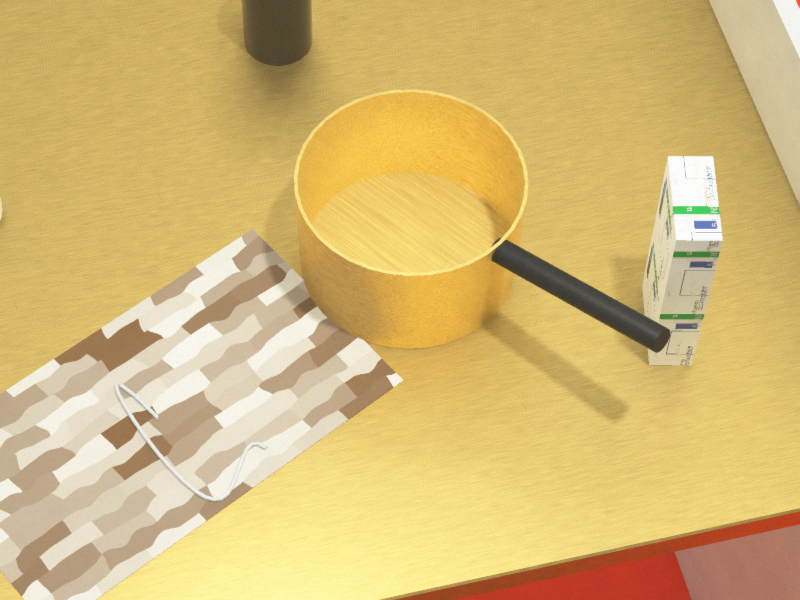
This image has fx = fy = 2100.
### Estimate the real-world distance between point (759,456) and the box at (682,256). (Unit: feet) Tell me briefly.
~0.7 feet

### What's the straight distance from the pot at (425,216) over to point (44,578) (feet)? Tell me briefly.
Roughly 1.6 feet.

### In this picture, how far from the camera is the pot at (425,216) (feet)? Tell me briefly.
About 6.2 feet.

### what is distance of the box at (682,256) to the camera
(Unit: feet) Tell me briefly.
It's roughly 5.5 feet from the lens.

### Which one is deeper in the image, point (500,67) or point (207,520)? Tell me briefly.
Point (500,67) is more distant.

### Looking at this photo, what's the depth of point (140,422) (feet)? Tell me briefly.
Its depth is about 5.8 feet.

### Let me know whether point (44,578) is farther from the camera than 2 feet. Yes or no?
Yes

